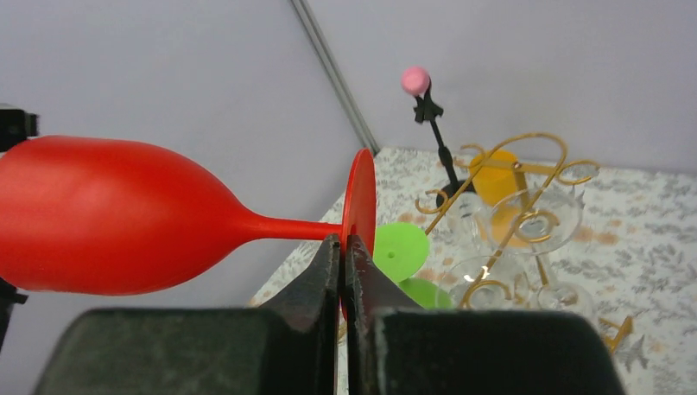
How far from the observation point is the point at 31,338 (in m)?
0.656

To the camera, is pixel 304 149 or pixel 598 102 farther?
pixel 304 149

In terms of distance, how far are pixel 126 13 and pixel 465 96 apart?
2.302 feet

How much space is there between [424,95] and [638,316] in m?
0.462

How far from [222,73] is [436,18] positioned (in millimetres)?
471

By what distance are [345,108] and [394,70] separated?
0.222 metres

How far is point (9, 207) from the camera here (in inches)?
5.95

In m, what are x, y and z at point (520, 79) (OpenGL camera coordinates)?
(0.335, 0.229, -0.726)

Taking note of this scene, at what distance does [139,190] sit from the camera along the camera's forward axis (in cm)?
15.5

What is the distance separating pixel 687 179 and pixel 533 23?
38.4 centimetres

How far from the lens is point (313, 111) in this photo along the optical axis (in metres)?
1.016

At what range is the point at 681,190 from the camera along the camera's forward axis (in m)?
0.641

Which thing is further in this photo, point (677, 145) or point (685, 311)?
point (677, 145)

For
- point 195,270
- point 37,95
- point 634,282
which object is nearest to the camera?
point 195,270

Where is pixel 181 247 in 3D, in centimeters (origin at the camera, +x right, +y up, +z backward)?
(-7.2, -2.2, -15.9)

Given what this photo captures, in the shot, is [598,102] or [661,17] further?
[598,102]

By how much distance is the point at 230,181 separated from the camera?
88.0 cm

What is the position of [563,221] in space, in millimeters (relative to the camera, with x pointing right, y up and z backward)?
(169, -19, -294)

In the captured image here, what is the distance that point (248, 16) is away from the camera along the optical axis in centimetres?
84.6

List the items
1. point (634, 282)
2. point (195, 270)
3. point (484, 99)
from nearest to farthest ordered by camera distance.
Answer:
point (195, 270)
point (634, 282)
point (484, 99)

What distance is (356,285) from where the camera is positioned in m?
0.093

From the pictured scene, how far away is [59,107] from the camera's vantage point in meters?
0.638

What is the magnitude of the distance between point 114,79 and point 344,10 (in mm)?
511
